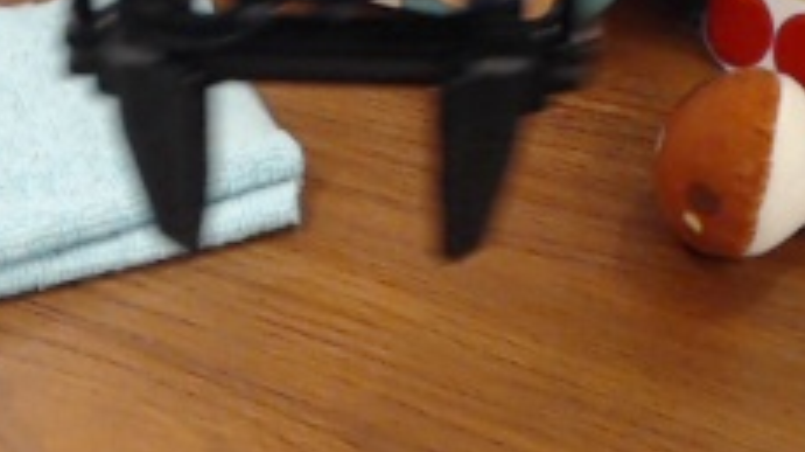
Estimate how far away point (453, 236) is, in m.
0.43
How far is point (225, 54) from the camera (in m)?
0.41
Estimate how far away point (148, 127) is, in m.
0.41
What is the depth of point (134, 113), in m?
0.41
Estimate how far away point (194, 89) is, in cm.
41.7
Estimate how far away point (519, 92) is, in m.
0.40
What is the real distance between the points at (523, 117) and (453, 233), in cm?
3.2
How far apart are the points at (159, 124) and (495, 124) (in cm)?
6.4
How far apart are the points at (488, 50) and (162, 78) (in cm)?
6.1
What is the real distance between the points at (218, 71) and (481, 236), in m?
0.06
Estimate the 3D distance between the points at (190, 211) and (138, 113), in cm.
2.7
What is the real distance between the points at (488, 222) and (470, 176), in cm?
1.3
